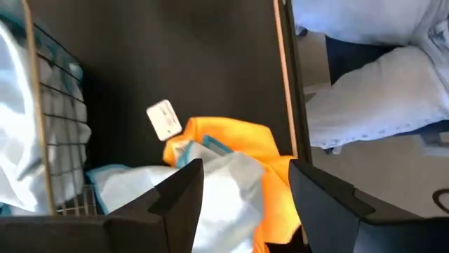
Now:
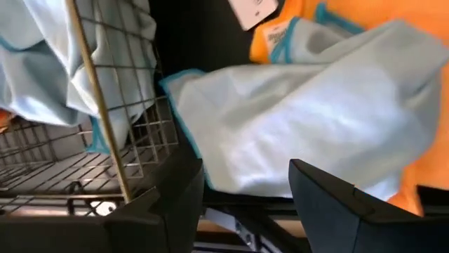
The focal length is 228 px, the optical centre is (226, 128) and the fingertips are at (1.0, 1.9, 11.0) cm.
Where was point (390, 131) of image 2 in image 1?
[240, 213]
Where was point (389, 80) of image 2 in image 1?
[236, 185]
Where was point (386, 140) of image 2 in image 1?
[238, 218]
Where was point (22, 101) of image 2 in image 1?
out of view
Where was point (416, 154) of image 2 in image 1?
[255, 225]
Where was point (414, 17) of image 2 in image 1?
[254, 145]
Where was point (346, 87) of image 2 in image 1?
[217, 188]
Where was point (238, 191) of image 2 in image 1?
out of view
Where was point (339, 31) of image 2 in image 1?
[217, 151]
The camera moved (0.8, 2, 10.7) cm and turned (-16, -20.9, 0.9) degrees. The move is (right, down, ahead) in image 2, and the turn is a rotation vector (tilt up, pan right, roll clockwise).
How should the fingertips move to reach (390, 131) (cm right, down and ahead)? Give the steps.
Same point in image 1: (240, 213)
Lens distortion: small
Corrected for the turn = (240, 213) rotated by (16, 20.9, -0.9) degrees = (327, 149)
Shift in x = 327 - 390 = -63 px
Pixels from centre = 327 - 226 = 101 px
Depth = (focal length · move right - pixels from centre · move ahead) / shift = (228 · 0.8 - 101 · 10.7) / (-63) = (182.4 - 1080.7) / (-63) = -898.3 / (-63) = 14.3 cm
Right of the camera = (x - centre x) · depth / focal length = (390 - 226) · 14.3 / 228 = 10.3 cm
Down from the camera = (y - centre y) · depth / focal length = (131 - 128) · 14.3 / 228 = 0.2 cm
From the fingertips = (right, down, depth) - fingertips = (10.3, 0.2, 14.3) - (1.0, 1.9, 11.0) = (9.3, -1.7, 3.3) cm
Is that point where the fingertips would close? no
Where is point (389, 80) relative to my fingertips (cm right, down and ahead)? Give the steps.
Same point in image 1: (236, 185)
Lens distortion: small
Corrected for the turn = (236, 185) rotated by (16, 20.9, -0.9) degrees = (324, 121)
Shift in x = 324 - 389 = -65 px
Pixels from centre = 324 - 226 = 98 px
Depth = (focal length · move right - pixels from centre · move ahead) / shift = (228 · 0.8 - 98 · 10.7) / (-65) = (182.4 - 1048.6) / (-65) = -866.2 / (-65) = 13.3 cm
Right of the camera = (x - centre x) · depth / focal length = (389 - 226) · 13.3 / 228 = 9.5 cm
Down from the camera = (y - centre y) · depth / focal length = (80 - 128) · 13.3 / 228 = -2.8 cm
From the fingertips = (right, down, depth) - fingertips = (9.5, -2.8, 13.3) - (1.0, 1.9, 11.0) = (8.5, -4.7, 2.3) cm
Is that point where the fingertips would close? no
